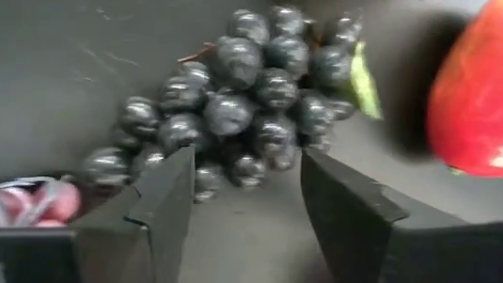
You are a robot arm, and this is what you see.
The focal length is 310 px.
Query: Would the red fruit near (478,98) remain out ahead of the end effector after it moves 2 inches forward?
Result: no
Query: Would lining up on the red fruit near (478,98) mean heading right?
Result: yes
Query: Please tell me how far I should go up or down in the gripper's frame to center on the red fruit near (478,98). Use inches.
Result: up 0.5 inches
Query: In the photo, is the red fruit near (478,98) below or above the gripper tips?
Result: above
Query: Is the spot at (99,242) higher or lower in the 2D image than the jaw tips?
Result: lower
